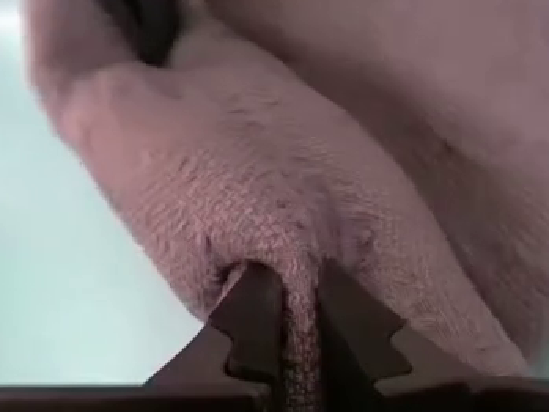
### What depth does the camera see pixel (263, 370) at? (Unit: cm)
~6.2 cm

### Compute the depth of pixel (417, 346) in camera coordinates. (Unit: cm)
~7.0 cm

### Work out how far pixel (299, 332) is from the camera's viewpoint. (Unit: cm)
~8.9 cm

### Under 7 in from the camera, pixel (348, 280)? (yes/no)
Yes

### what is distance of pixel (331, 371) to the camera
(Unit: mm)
~81 mm

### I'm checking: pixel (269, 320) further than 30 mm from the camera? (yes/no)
Yes

